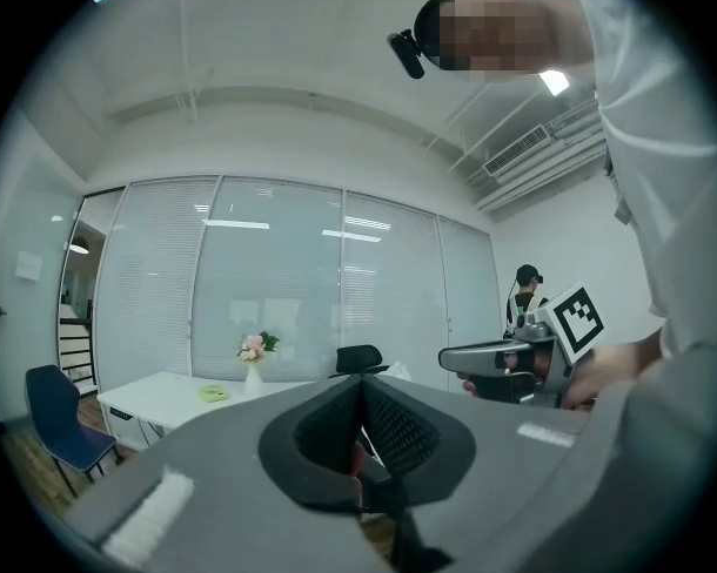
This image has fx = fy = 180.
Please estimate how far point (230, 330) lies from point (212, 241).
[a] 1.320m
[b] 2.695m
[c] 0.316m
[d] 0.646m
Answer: [d] 0.646m
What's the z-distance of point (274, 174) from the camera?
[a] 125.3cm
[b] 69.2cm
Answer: [a] 125.3cm
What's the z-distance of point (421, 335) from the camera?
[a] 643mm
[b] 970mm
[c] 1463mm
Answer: [c] 1463mm
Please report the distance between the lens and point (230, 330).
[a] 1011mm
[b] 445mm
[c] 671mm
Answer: [a] 1011mm
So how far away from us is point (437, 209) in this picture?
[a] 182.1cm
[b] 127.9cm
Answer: [a] 182.1cm
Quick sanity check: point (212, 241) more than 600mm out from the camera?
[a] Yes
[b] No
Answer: [a] Yes
